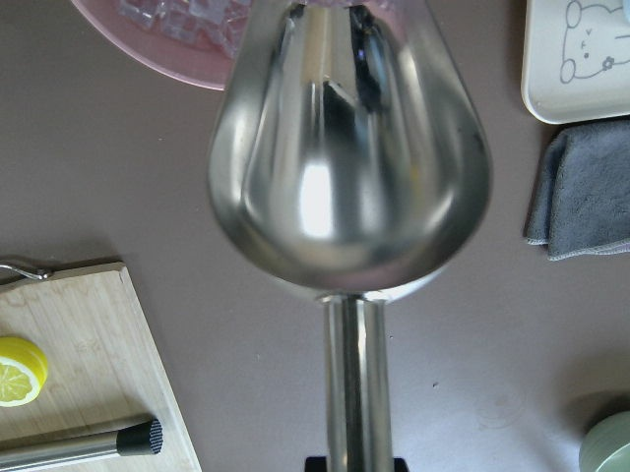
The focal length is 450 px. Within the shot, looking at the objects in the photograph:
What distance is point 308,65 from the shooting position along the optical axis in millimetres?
120

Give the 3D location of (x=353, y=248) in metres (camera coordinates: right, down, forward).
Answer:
(0.010, 0.004, 0.124)

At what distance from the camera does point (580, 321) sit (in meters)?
0.475

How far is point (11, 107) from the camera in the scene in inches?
13.16

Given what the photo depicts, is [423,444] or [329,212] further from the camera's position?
[423,444]

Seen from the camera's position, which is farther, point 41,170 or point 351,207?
point 41,170

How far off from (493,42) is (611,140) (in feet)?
0.444

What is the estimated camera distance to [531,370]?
1.636 ft

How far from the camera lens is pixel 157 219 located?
1.251ft

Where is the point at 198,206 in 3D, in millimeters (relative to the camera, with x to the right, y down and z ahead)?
(-98, -23, 380)

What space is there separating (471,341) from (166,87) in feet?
1.230

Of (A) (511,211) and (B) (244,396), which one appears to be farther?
(B) (244,396)

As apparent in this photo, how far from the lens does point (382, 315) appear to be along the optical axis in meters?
0.121

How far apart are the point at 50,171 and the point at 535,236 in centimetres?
41.8

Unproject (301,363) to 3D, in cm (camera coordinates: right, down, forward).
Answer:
(-1.5, 13.1, 46.2)

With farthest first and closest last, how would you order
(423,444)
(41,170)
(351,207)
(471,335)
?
(423,444) → (471,335) → (41,170) → (351,207)

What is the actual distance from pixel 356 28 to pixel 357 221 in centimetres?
5.0

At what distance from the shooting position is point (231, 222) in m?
0.139

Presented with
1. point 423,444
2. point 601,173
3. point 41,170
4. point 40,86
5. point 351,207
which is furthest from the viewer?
point 423,444

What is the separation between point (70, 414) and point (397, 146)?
45.4 cm

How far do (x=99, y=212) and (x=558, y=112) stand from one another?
38.3cm

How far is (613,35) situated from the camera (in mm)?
350

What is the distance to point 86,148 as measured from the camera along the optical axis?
35.2cm
